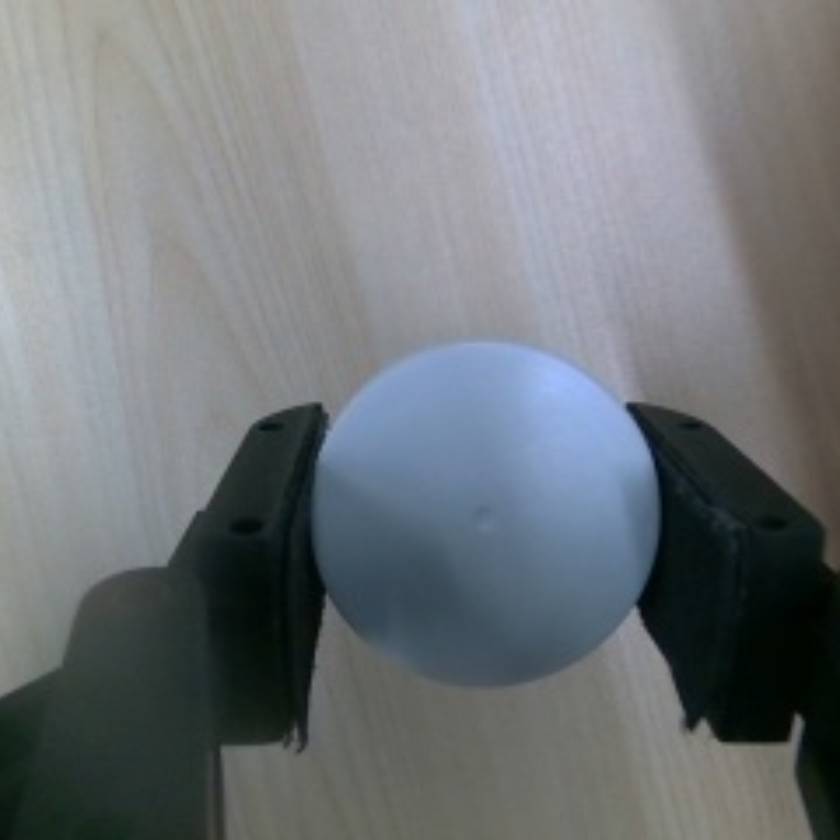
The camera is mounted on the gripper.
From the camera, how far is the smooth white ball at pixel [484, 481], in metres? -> 0.08 metres.
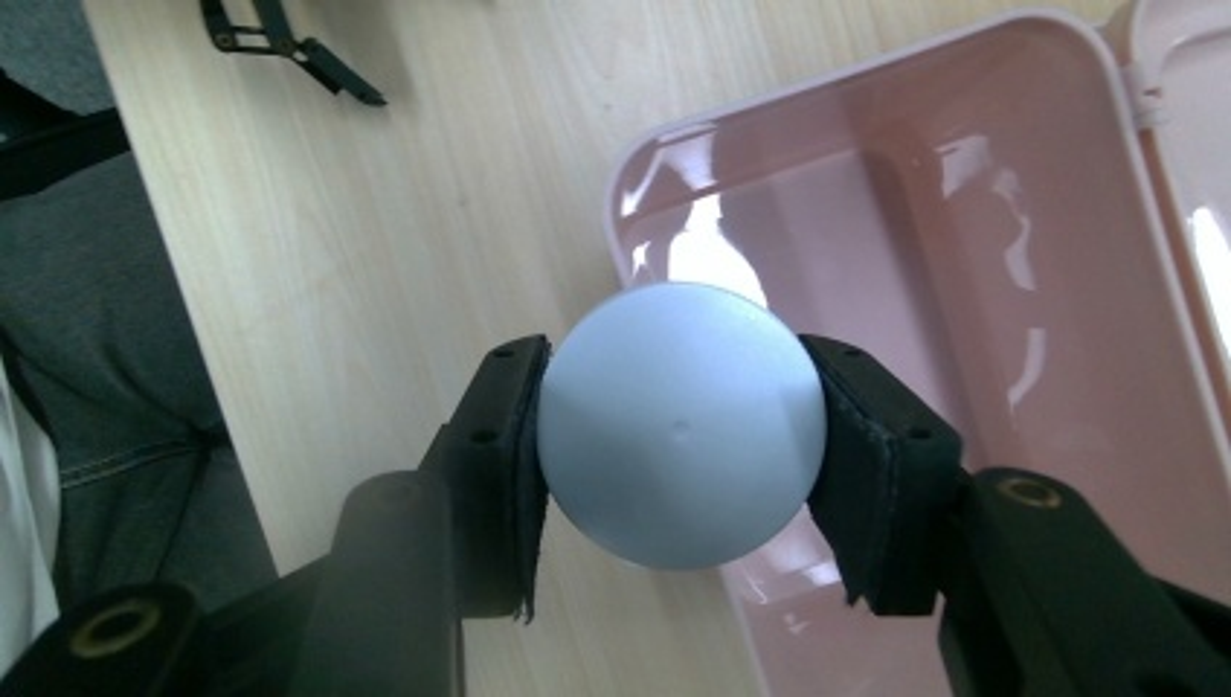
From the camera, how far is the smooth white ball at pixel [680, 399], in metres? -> 0.09 metres.
